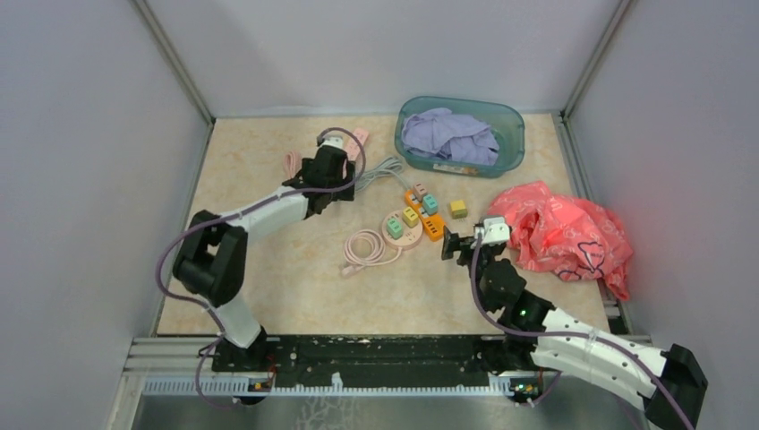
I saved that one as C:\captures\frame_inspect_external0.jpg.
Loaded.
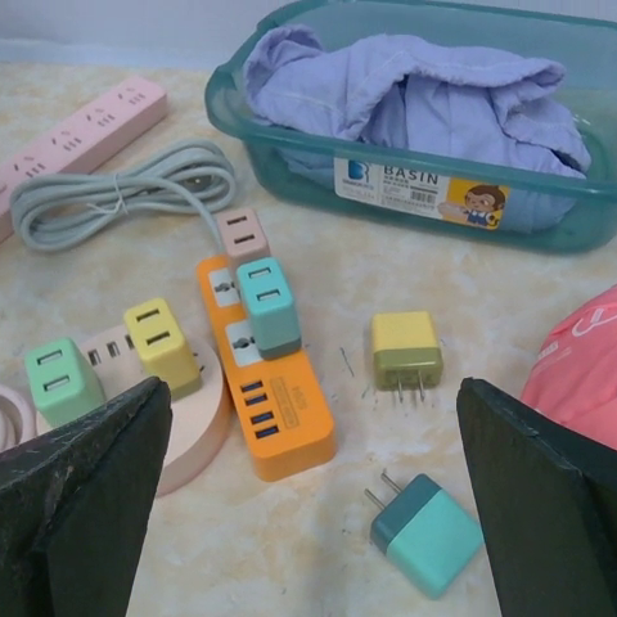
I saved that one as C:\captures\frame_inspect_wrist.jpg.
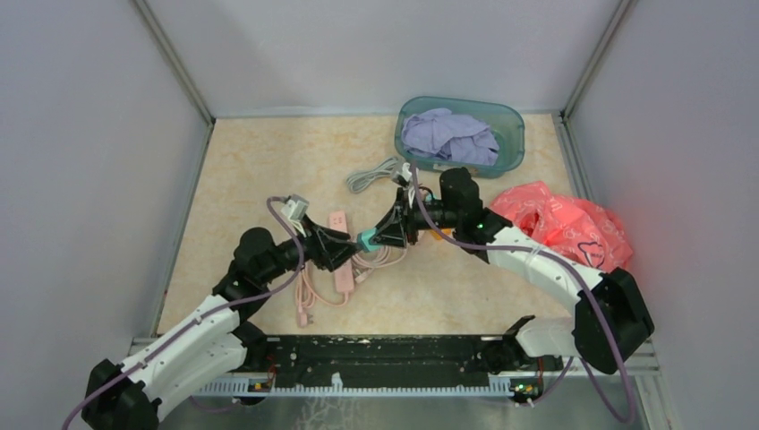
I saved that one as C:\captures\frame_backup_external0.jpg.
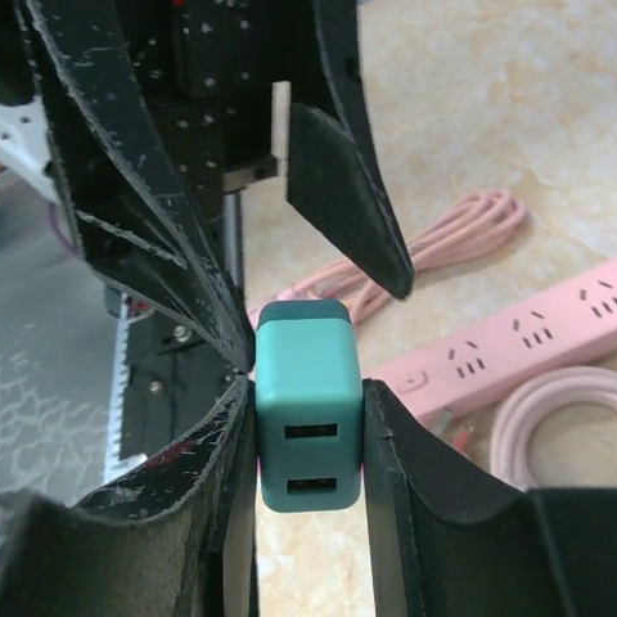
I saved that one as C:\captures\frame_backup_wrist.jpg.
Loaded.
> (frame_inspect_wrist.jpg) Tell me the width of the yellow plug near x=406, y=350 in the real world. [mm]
42
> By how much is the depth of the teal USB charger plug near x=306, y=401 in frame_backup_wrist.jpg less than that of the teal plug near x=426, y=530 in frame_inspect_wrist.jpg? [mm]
145
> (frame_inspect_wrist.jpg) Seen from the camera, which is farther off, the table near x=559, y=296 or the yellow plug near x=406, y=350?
table
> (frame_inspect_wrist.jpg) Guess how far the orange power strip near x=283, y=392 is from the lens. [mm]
318
